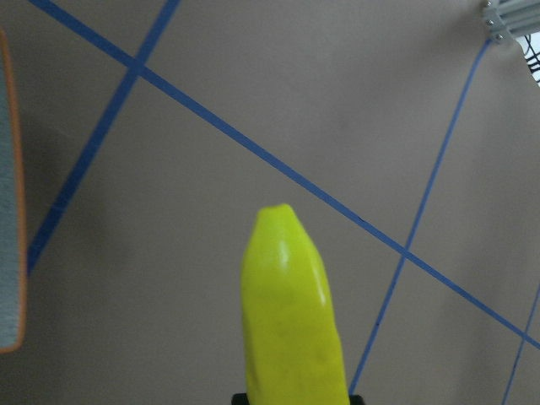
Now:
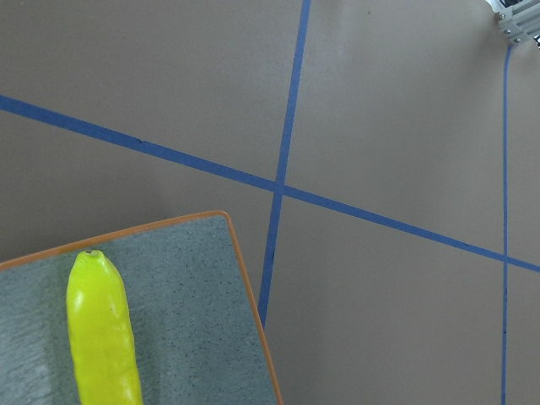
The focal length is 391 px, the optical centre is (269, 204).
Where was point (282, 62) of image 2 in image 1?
out of view
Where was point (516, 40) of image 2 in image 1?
[498, 37]
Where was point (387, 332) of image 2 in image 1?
[227, 268]
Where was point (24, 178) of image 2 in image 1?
out of view
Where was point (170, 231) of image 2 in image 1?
out of view
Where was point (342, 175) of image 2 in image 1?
[225, 85]
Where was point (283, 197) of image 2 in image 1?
[139, 77]
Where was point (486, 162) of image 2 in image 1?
[416, 145]
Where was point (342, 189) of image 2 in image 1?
[221, 100]
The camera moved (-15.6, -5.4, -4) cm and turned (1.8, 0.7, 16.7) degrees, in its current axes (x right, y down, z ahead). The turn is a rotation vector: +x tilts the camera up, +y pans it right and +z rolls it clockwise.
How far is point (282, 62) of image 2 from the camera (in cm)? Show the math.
Same point in image 1: out of view, so can't triangulate
Depth by eye ≈ 39.8 cm
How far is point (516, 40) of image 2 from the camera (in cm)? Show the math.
Same point in image 1: (498, 37)
Lens distortion: small
Without the rotation = (498, 37) rotated by (-1.8, -0.7, -16.7) degrees = (434, -4)
Disparity in x = 434 - 516 = -82 px
Pixels from centre = 434 - 269 = 165 px
Depth = (focal length · move right - pixels from centre · move ahead) / disparity = (391 · (-15.6) - 165 · (-4)) / (-82) = (-6099.6 - (-660)) / (-82) = -5439.6 / (-82) = 66.3 cm
